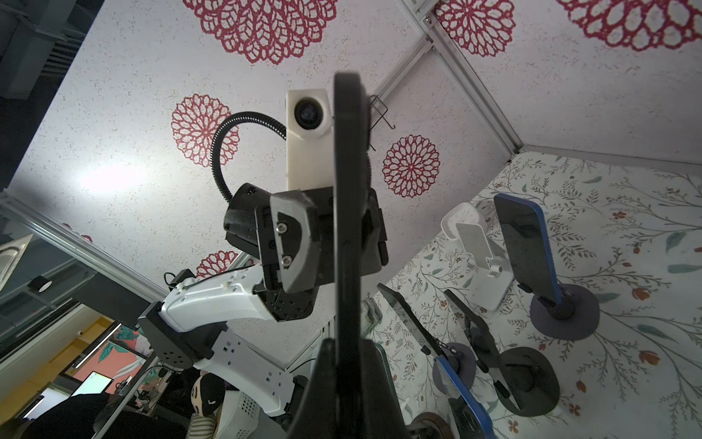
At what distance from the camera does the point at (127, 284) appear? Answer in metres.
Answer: approximately 0.748 m
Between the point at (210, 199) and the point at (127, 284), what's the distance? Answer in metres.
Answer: approximately 0.367 m
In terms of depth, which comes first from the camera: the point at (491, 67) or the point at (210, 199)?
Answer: the point at (491, 67)
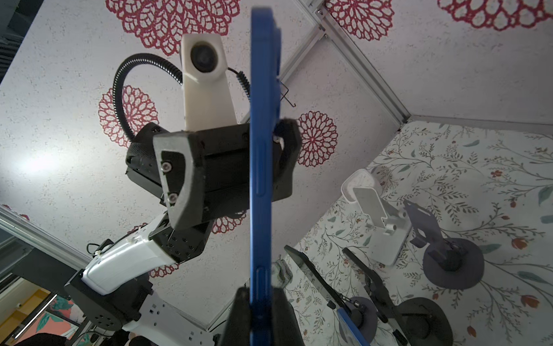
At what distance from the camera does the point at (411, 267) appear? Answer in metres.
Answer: approximately 0.432 m
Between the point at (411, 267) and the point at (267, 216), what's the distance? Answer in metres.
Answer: approximately 0.464 m
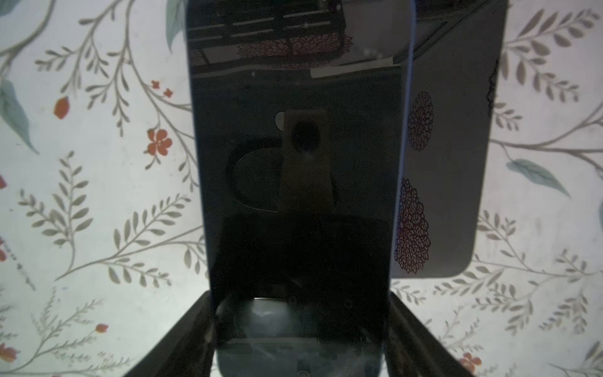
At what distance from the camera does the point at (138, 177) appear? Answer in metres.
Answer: approximately 0.110 m
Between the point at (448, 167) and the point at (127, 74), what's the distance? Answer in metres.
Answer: approximately 0.164 m
